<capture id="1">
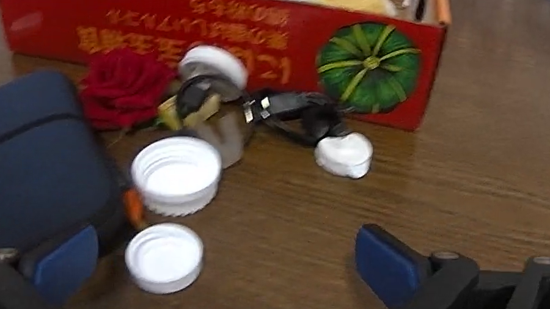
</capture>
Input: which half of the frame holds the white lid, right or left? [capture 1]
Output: left
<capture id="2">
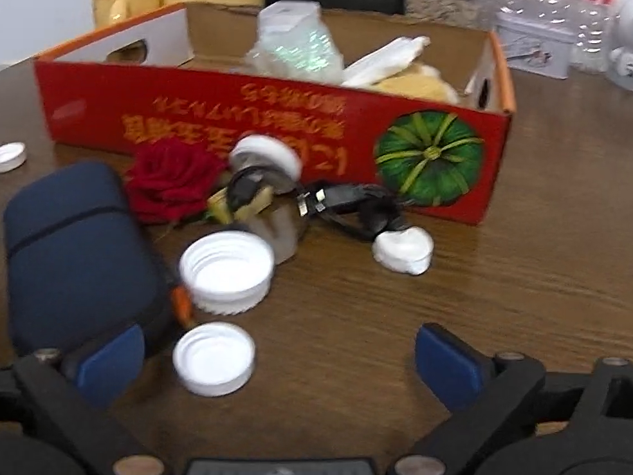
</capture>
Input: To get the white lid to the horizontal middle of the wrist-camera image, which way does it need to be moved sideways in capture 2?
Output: right
